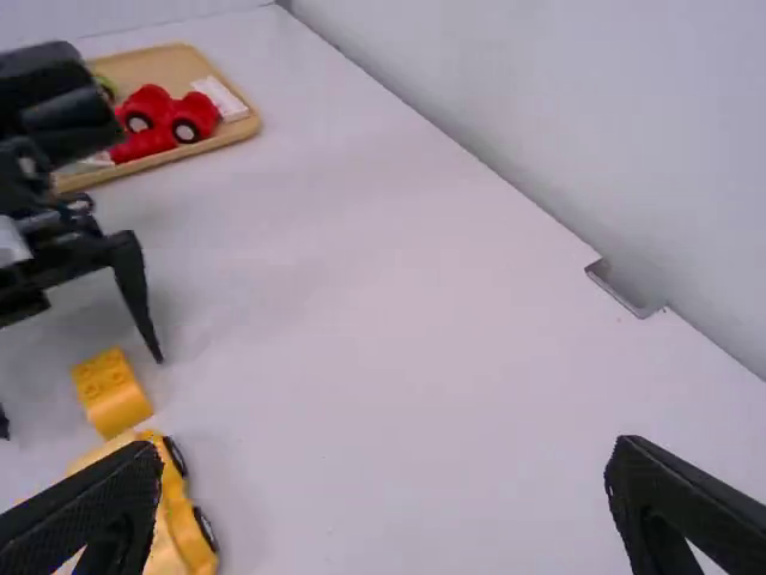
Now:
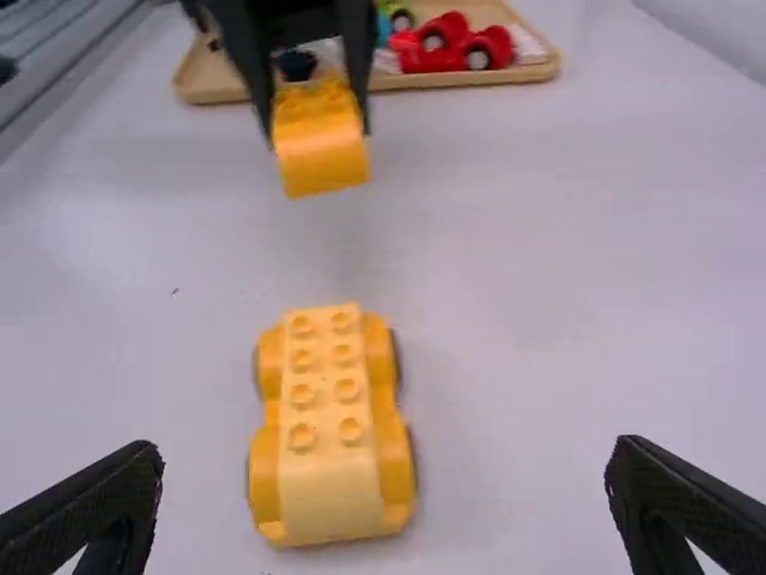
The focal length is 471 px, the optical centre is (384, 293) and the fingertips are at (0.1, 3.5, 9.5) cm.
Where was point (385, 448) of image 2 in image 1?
[179, 534]
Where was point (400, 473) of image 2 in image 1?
[196, 546]
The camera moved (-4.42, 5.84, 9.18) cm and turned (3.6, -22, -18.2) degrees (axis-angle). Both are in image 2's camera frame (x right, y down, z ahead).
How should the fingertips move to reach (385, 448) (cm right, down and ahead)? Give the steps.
Same point in image 1: (179, 534)
Lens distortion: small
Corrected for the turn = (179, 534) rotated by (-3.6, 22, 18.2) degrees = (304, 500)
Parallax in x = 304 - 385 = -81 px
Pixels from centre = 304 - 384 = -80 px
Depth = (focal length × move right - pixels from centre × move ahead) / parallax = (471 × (-4.42) - (-80) × 9.18) / (-81) = (-2081.82 - (-734.4)) / (-81) = -1347.42 / (-81) = 16.6 cm
Right of the camera = (x - centre x) × depth / focal length = (385 - 384) × 16.6 / 471 = 0.0 cm
Down from the camera = (y - centre y) × depth / focal length = (448 - 293) × 16.6 / 471 = 5.5 cm
From the fingertips = (right, down, depth) - fingertips = (0.0, 5.5, 16.6) - (0.1, 3.5, 9.5) = (-0.1, 2.0, 7.1) cm
Between the fingers? no
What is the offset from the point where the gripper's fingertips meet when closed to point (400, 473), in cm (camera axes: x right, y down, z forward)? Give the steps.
Same point in image 1: (196, 546)
Lens distortion: small
Corrected for the turn = (196, 546) rotated by (-3.6, 22, 18.2) degrees = (313, 517)
Parallax in x = 313 - 400 = -87 px
Pixels from centre = 313 - 384 = -71 px
Depth = (focal length × move right - pixels from centre × move ahead) / parallax = (471 × (-4.42) - (-71) × 9.18) / (-87) = (-2081.82 - (-651.78)) / (-87) = -1430.04 / (-87) = 16.4 cm
Right of the camera = (x - centre x) × depth / focal length = (400 - 384) × 16.4 / 471 = 0.6 cm
Down from the camera = (y - centre y) × depth / focal length = (473 - 293) × 16.4 / 471 = 6.3 cm
From the fingertips = (right, down, depth) - fingertips = (0.6, 6.3, 16.4) - (0.1, 3.5, 9.5) = (0.5, 2.8, 6.9) cm
Between the fingers? no
